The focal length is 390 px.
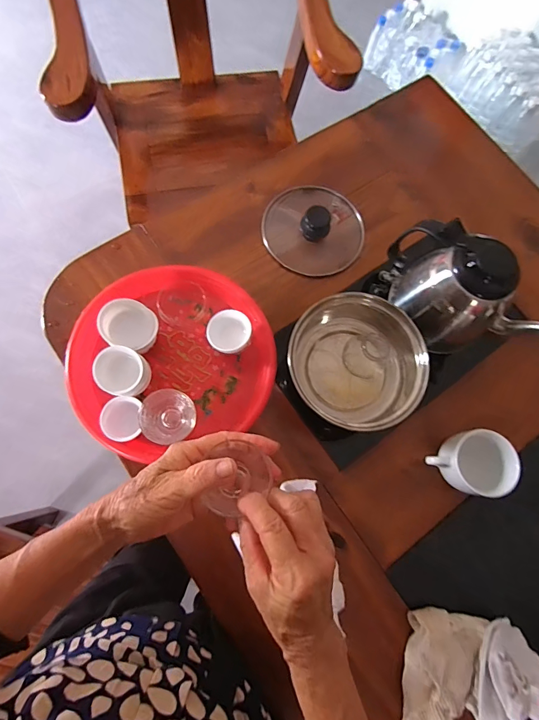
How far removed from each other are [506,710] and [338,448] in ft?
1.048

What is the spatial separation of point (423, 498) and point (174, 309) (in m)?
0.412

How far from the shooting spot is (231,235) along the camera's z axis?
578 mm

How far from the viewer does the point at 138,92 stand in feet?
3.402

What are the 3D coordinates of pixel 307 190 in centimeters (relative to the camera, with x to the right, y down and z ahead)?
(5.8, -25.8, 58.9)

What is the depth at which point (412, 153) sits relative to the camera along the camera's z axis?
648 mm

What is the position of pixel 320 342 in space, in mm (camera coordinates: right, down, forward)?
(67, -23, 510)

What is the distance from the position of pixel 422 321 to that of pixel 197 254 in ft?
1.084

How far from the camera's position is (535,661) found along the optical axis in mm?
426

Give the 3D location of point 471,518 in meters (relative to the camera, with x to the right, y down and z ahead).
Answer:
(0.256, 0.200, 0.490)

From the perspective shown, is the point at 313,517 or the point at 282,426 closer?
the point at 313,517

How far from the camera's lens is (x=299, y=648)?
10.89 inches

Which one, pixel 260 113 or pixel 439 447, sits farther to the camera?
pixel 260 113

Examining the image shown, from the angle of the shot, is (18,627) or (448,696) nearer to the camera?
(18,627)

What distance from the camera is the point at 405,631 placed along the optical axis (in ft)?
1.489

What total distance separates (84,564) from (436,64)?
1.881 m

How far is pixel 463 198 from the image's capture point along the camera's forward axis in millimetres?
623

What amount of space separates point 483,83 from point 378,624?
155.7 centimetres

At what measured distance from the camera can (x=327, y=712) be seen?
271 millimetres

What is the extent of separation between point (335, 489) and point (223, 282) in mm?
305

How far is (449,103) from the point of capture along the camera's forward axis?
0.680 m

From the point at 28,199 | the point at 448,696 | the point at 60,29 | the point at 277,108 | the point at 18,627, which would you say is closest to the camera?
the point at 18,627

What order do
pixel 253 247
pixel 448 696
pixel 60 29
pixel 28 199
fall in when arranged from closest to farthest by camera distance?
pixel 448 696 < pixel 253 247 < pixel 60 29 < pixel 28 199
